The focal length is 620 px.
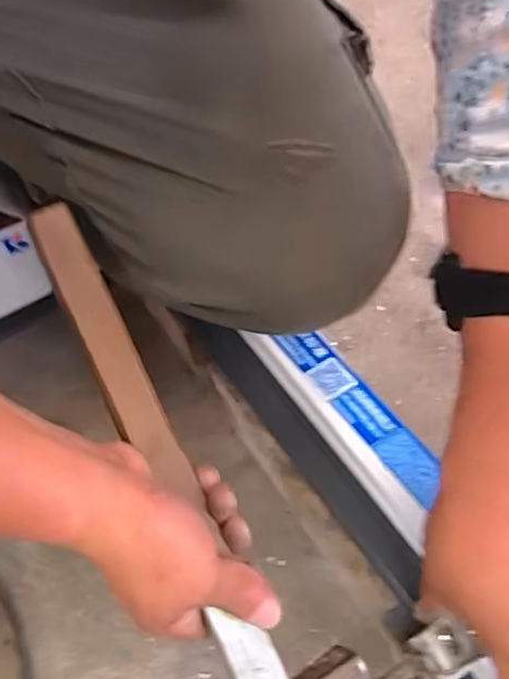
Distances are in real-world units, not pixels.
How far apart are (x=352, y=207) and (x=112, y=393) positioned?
0.157m

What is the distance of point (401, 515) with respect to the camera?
1.219 feet

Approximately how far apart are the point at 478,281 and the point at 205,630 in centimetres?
22.5

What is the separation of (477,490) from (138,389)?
0.584ft

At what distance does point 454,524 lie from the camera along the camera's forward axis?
0.294 meters

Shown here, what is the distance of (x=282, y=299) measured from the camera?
31.8 cm

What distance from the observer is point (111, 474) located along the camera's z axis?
28.1cm

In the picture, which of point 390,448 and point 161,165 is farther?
point 390,448

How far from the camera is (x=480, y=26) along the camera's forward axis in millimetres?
234

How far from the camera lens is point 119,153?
1.042 ft

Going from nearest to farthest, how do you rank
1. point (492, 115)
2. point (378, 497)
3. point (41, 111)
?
point (492, 115)
point (41, 111)
point (378, 497)

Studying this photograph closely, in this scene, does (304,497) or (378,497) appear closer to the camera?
(378,497)

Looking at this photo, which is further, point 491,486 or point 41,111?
point 41,111

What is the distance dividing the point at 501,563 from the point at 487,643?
0.050m

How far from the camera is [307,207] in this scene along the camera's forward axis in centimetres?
31.4

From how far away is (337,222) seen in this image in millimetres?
318

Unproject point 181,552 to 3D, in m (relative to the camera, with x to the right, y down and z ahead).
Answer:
(-0.035, 0.101, 0.282)

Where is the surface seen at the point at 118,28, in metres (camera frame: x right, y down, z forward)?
(-0.064, -0.142, 0.299)

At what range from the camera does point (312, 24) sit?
0.340m

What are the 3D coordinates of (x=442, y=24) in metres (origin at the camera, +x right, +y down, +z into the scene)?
(0.068, -0.115, 0.252)

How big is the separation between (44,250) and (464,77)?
219mm

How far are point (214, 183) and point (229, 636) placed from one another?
237 mm

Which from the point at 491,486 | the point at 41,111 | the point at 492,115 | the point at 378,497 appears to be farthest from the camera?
the point at 378,497
